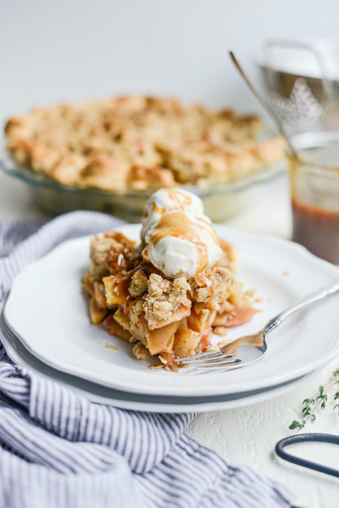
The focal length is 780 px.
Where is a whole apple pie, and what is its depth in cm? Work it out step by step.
Pixel: (139, 145)
Endpoints: (7, 140), (281, 147)
Apparent size = √((281 - 7)² + (147 - 140)²) = 274 px
Physical size ≈ 26.2 cm
Distance = focal length · physical size / apparent size = 780 · 26.2 / 274 = 74.6 cm
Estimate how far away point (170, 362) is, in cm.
43.2
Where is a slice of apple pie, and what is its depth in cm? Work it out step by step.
Pixel: (167, 282)
Endpoints: (165, 367), (169, 189)
Apparent size = √((169 - 165)² + (367 - 189)²) = 178 px
Physical size ≈ 10.4 cm
Distance = focal length · physical size / apparent size = 780 · 10.4 / 178 = 45.6 cm
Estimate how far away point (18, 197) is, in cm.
76.0
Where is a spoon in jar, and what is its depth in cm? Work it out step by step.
Pixel: (265, 106)
Endpoints: (229, 52), (300, 161)
Apparent size = √((300 - 229)² + (161 - 52)²) = 130 px
Physical size ≈ 10.1 cm
Distance = focal length · physical size / apparent size = 780 · 10.1 / 130 = 60.6 cm
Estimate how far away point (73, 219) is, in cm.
60.2
